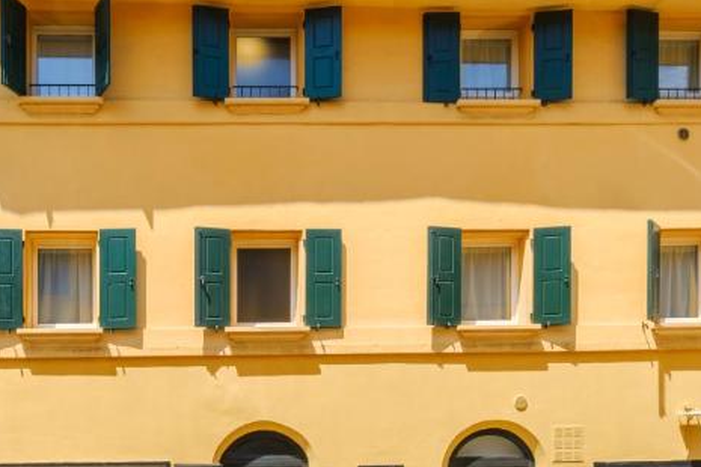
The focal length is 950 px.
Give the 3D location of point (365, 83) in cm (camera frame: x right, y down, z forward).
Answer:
(18, -180, 1146)

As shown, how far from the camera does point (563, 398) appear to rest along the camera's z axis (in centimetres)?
1136

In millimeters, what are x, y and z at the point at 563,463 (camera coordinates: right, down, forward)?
(2542, 2755, 11332)

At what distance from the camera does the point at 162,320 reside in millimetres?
11076

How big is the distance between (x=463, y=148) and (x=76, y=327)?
5064 mm

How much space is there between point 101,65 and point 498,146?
15.6ft

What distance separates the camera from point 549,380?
37.3 feet

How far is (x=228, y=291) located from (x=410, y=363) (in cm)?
233

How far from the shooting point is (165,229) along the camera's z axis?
11124mm

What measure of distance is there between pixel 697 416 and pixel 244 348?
17.9 ft

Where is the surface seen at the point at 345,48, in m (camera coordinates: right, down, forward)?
(-0.06, -2.22, 11.50)

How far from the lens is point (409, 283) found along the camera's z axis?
37.2ft

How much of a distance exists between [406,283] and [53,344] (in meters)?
4.19

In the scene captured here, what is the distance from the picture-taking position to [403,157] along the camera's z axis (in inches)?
449

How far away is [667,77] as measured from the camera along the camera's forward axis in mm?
12274

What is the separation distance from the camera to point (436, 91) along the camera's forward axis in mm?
11389

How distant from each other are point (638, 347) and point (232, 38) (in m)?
6.19

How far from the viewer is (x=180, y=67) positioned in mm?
11278
